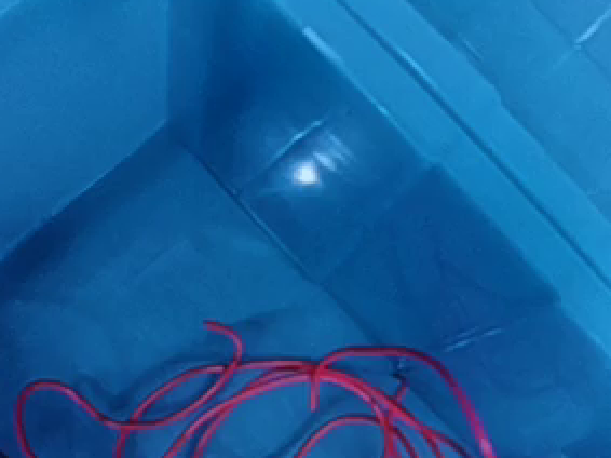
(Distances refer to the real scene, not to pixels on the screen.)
how far apart the spot at pixel 240,11 and the spot at pixel 152,303 -> 10.9 cm.
how far apart the spot at pixel 180,150 and the spot at pixel 253,333 -> 6.6 cm.
how far apart the spot at pixel 154,199 and the spot at pixel 381,420 -> 10.1 cm.
